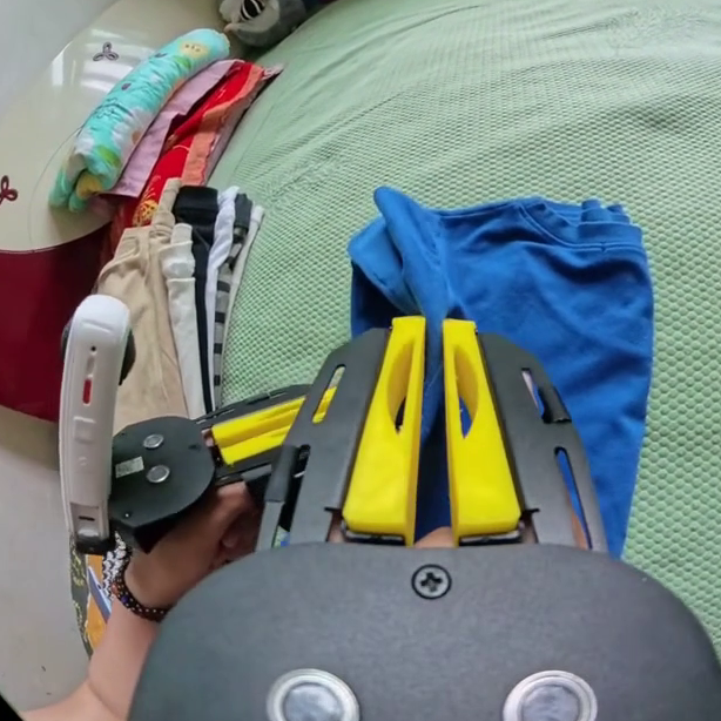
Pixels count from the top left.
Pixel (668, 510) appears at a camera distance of 12.0 cm.
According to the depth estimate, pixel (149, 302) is 31.1 cm from the camera.
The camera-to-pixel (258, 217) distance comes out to 38.6 cm.
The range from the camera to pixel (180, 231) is 29.7 cm.
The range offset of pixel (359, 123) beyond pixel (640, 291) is 20.4 cm.
